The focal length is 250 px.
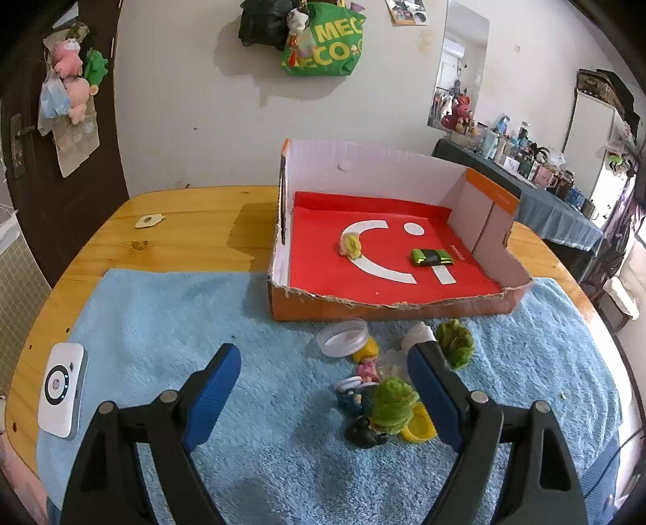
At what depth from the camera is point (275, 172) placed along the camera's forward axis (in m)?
1.216

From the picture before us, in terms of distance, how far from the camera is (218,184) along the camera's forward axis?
121.5 cm

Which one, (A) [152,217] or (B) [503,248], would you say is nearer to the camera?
(B) [503,248]

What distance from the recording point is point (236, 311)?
214 millimetres

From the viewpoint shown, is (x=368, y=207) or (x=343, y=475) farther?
(x=368, y=207)

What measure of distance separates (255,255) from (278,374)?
153 mm

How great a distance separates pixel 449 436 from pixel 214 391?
0.084 metres

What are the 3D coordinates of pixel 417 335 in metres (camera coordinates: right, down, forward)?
(0.073, 0.042, 0.178)

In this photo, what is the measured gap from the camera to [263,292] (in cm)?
23.3

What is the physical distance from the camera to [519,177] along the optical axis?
0.824 meters

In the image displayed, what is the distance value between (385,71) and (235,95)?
742 millimetres

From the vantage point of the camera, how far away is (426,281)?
262 mm

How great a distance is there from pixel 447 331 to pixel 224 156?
1.311 metres

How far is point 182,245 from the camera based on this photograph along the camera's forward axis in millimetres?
287

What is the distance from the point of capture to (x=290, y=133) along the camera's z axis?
1077 millimetres

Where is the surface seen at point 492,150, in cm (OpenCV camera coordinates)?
(85.7, -65.7, 90.8)

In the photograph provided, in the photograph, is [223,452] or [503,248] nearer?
[223,452]

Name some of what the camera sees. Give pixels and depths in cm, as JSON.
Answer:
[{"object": "blue towel", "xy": [170, 323], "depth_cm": 19.3}, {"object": "green toy car", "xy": [431, 257], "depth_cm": 28.3}, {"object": "wooden bench", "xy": [194, 226], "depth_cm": 32.1}, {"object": "cardboard box", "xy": [388, 309], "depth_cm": 18.9}, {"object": "yellow cap", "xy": [420, 428], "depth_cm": 14.3}, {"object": "yellow toy", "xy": [351, 245], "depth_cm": 27.8}]
